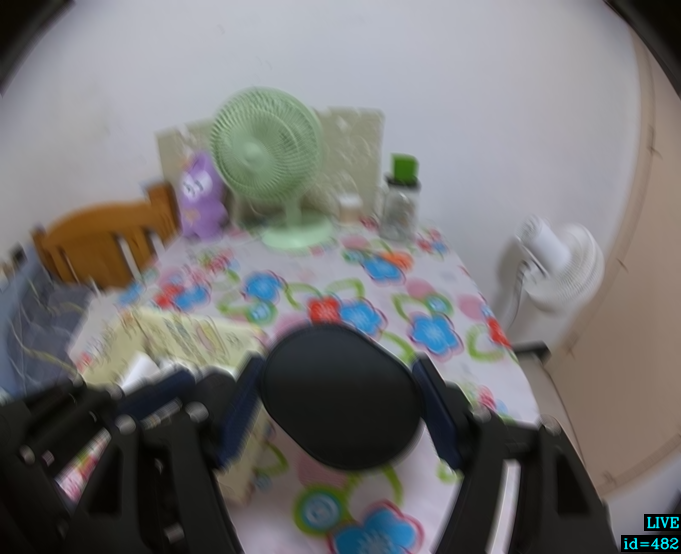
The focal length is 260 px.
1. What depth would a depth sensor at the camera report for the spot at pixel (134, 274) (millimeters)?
751 millimetres.
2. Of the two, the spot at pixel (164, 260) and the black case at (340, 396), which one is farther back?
The spot at pixel (164, 260).
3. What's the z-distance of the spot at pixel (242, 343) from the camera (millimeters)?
244 millimetres.
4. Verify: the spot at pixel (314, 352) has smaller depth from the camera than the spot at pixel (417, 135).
Yes.
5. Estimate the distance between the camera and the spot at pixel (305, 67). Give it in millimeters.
429 millimetres.
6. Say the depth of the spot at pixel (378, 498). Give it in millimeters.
191 millimetres.
